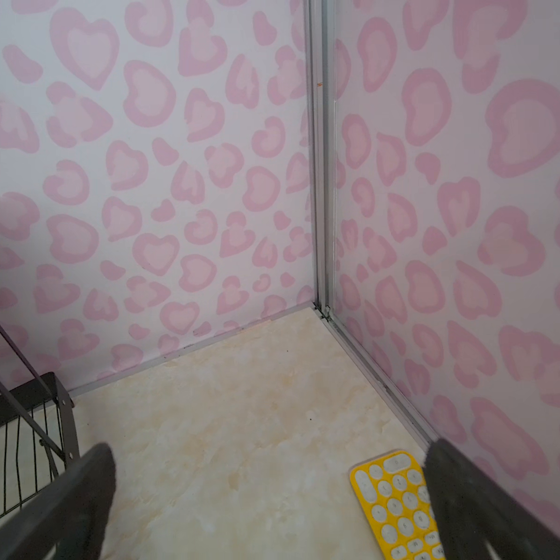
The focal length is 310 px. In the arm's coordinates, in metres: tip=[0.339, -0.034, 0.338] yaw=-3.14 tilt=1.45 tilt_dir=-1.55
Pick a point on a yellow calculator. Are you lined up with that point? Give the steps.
Yellow calculator: at (394, 500)
Going straight down, the gripper lands: below the picture
Gap right in the picture ≈ 0.106 m
Gap up in the picture ≈ 0.116 m
Picture right, in the arm's axes = (cos(yaw), sin(yaw)) = (cos(-3.14), sin(-3.14)) = (-1.000, -0.002)
Picture up, in the arm's axes = (-sin(yaw), cos(yaw)) = (0.002, -1.000)
Move = gap right × picture right + gap up × picture up = 0.106 × (-1.000, -0.002) + 0.116 × (0.002, -1.000) = (-0.106, -0.116) m
Goal = tip + move = (0.339, -0.034) + (-0.106, -0.116) = (0.233, -0.150) m
Length of the move = √((-0.106)² + (-0.116)²) = 0.157 m
Lined up (within 0.02 m)? 0.157 ≥ 0.02, so no
